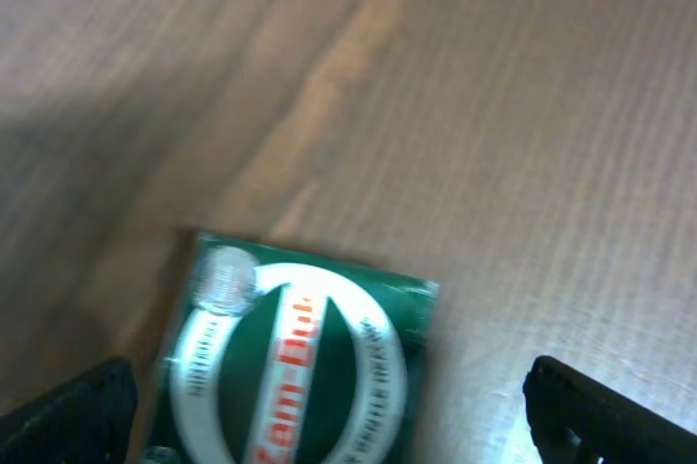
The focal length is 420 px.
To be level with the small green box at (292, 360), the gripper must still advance 0.9 centimetres.
